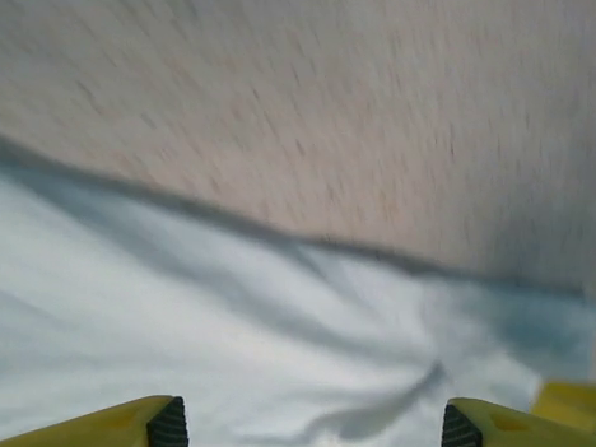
Is the camera more than 300 mm away from point 167,264? (Y/N) N.
What is the depth value of point 401,199? Answer in a sentence. The z-distance from the camera to point 401,199 is 282 mm.
How much distance separates the camera from point 423,285? Answer in a sentence. The depth of point 423,285 is 298 mm.
At what distance from the camera does point 392,373 appear? Answer in a sentence. Relative to the camera, point 392,373 sits at a depth of 289 mm.
What's the depth of point 427,119 in this frame? Answer in a sentence. The distance from the camera to point 427,119 is 287 mm.
How far is point 588,35 from me, looking through this camera? Answer in a sentence. The picture puts point 588,35 at a depth of 373 mm.
how far is it point 588,35 to point 167,264
Answer in a sentence. distance from point 588,35 to point 167,264 is roughly 357 mm
distance from camera to point 41,135? Answer in a sentence. The camera is separated from point 41,135 by 182 mm.
